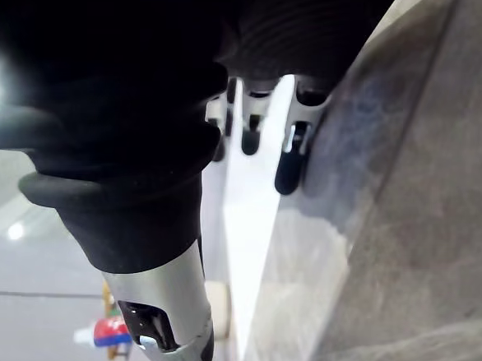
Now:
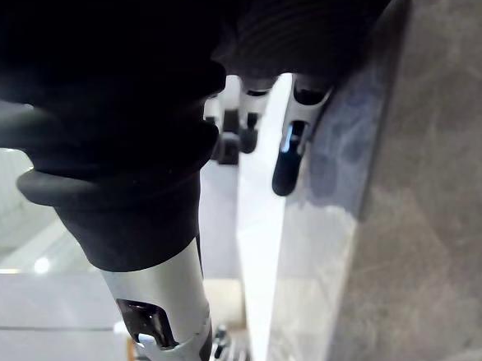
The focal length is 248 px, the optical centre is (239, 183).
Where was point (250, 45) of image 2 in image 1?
on the gripper
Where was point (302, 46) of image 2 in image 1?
on the gripper
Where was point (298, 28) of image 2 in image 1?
on the gripper
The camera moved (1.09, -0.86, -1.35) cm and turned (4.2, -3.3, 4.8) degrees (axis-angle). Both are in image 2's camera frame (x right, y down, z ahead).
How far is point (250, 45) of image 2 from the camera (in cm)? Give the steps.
Match in image 1: it moves with the camera, so can't triangulate
Depth ~ 6.9 cm
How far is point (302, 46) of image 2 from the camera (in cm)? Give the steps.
Match in image 1: it moves with the camera, so can't triangulate
Depth ~ 7.0 cm
